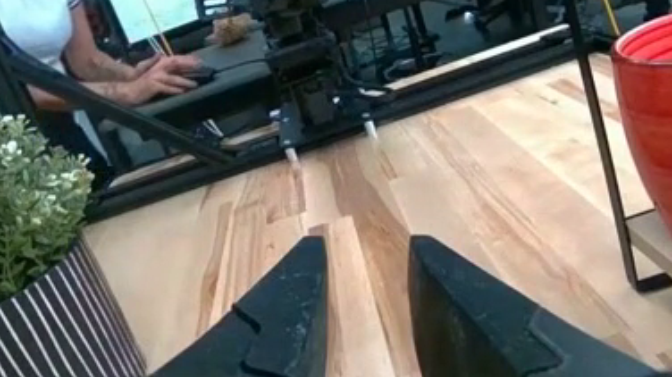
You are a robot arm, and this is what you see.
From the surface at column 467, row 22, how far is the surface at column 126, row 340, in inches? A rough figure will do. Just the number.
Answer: 107
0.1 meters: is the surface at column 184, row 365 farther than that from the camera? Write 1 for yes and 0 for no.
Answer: 0
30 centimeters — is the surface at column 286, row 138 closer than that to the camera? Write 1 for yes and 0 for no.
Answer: 0
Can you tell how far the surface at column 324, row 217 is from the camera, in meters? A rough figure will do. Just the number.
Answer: 0.57
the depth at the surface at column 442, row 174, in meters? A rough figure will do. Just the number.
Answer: 0.58
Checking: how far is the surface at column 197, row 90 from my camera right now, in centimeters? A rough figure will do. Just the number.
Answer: 98
